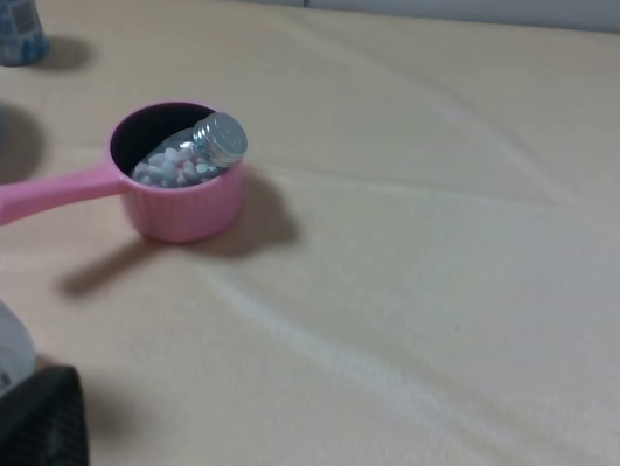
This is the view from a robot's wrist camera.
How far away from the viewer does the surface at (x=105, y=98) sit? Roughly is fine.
57 centimeters
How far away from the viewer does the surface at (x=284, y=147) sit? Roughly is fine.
54 centimeters
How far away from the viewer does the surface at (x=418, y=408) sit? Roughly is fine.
40 centimeters
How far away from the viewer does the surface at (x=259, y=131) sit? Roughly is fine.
55 centimeters
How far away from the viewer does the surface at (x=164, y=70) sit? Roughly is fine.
60 centimeters
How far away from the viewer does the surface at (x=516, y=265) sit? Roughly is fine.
48 centimeters
